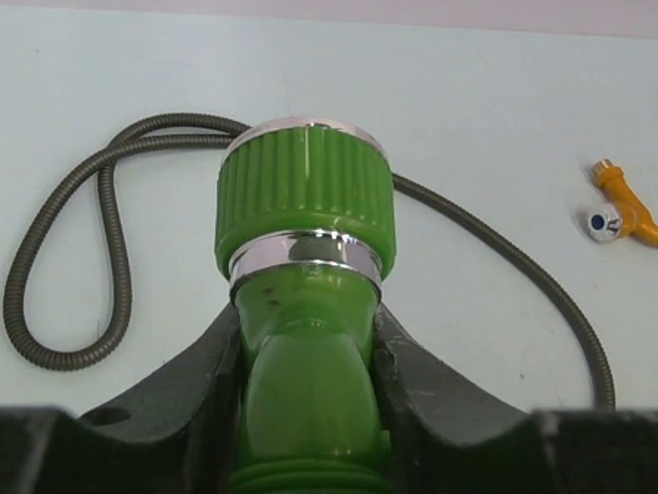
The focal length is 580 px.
Compare the surface at x=469, y=229 with the surface at x=601, y=67: which one is closer to the camera? Answer in a sentence.
Of the surface at x=469, y=229 and the surface at x=601, y=67, the lower depth value goes to the surface at x=469, y=229.

Find out if the surface at x=623, y=154 is farther than 90 centimetres from the camera
Return a boolean.
False

what is distance of the surface at x=651, y=154 to the camera
Roughly is fine. Answer in a sentence.
The surface at x=651, y=154 has a depth from the camera of 67 centimetres.

Need depth of the surface at x=180, y=224 from the camera. Roughly is fine. Answer in a sentence.
The camera sees the surface at x=180, y=224 at a depth of 49 centimetres.

From the camera, how far is the surface at x=458, y=275? Roughly is fine. Answer in a sentence.
The camera depth at the surface at x=458, y=275 is 52 centimetres.

Guess how far the surface at x=494, y=247 is from the lens. Roughly is fine. Answer in a sentence.
The range from the camera to the surface at x=494, y=247 is 54 centimetres.

Any idea how far the surface at x=651, y=154 is from the surface at x=601, y=67? Roughly is fine. Answer in a sentence.
The actual distance between the surface at x=651, y=154 and the surface at x=601, y=67 is close to 15 centimetres.

Find the real distance, not the image one, between the surface at x=469, y=229 and the surface at x=458, y=275. Roughly is fine. Answer in a sentence.
The 3D distance between the surface at x=469, y=229 and the surface at x=458, y=275 comes to 5 centimetres.

